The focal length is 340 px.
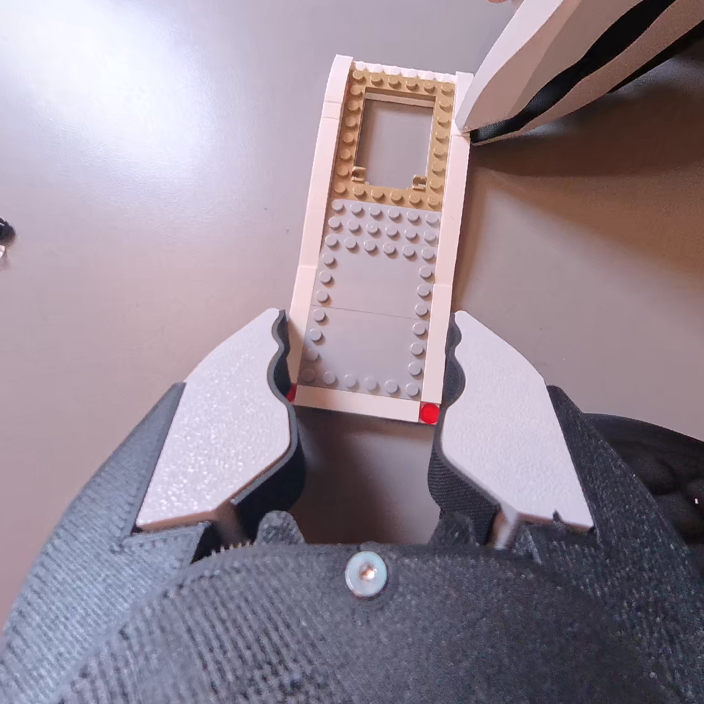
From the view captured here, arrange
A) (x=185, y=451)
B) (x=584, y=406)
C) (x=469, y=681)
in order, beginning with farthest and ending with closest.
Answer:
(x=584, y=406) → (x=185, y=451) → (x=469, y=681)

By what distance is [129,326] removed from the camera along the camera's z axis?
148 mm

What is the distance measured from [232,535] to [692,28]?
22.0 cm

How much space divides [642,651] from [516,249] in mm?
137

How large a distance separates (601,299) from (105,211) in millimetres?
220

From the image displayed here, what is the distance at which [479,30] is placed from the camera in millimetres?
161

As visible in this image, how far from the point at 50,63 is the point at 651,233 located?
29.0 centimetres

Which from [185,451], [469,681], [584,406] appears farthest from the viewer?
[584,406]

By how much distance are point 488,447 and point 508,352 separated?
3.8cm

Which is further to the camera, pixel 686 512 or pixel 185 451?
pixel 686 512

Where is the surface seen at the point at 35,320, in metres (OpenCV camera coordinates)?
(-0.130, -0.014, 0.149)

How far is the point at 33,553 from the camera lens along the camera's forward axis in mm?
138

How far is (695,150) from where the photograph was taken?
0.15m

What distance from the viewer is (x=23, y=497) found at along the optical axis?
0.461 ft

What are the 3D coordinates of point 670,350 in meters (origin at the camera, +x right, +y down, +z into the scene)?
(0.135, -0.001, 0.138)

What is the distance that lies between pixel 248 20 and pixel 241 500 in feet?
0.71

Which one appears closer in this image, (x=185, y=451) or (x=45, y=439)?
(x=185, y=451)

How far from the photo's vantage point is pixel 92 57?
0.541 feet

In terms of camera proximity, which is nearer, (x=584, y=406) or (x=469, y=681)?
(x=469, y=681)

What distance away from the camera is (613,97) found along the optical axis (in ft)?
0.50

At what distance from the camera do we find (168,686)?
0.141 ft

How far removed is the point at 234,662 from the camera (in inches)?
1.74

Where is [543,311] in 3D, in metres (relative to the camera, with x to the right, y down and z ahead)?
(0.083, -0.018, 0.143)
